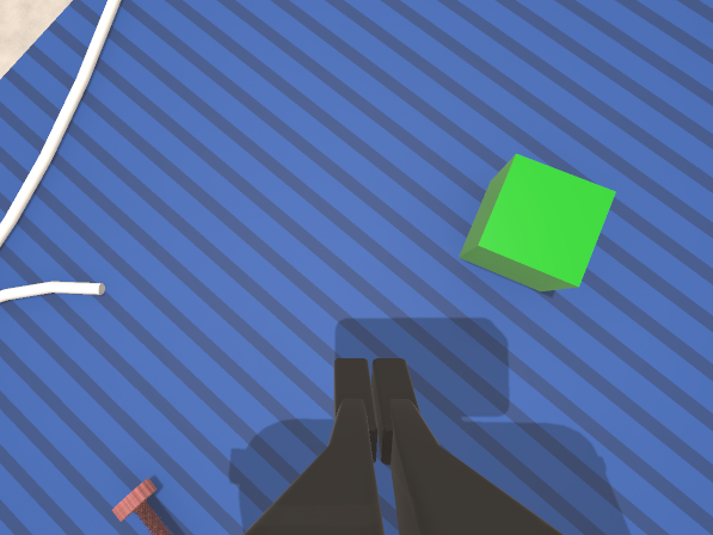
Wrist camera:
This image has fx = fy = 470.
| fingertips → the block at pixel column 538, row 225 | 74 millimetres |
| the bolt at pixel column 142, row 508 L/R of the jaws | left |
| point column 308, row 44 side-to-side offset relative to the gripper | left by 17 millimetres |
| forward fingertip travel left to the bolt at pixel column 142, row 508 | 31 millimetres |
